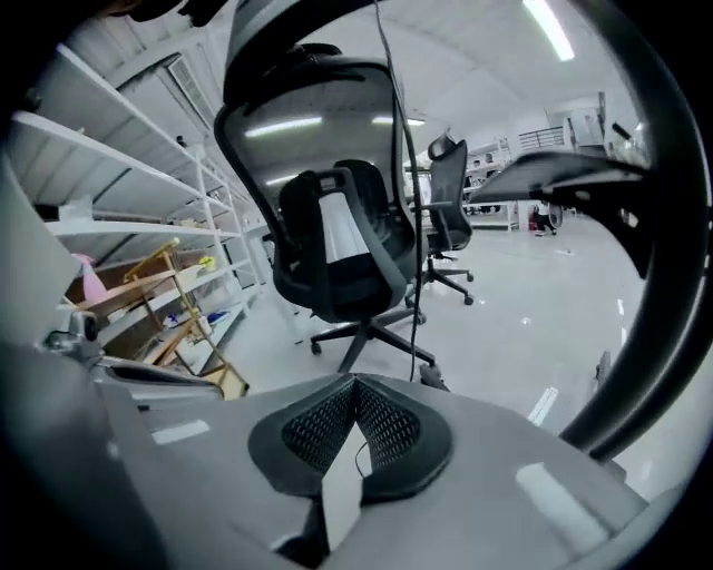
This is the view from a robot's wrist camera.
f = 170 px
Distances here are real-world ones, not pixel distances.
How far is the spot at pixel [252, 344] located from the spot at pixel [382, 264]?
Somewhere around 130.9 cm.
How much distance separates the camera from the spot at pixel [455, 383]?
The spot at pixel [455, 383] sits about 52.4 cm away.
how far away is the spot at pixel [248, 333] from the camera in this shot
About 140.0 cm from the camera.
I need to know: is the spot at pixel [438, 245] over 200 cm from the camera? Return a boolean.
False
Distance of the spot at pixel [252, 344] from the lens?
It's 119.6 cm away.
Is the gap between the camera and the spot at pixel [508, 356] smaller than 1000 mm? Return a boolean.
True
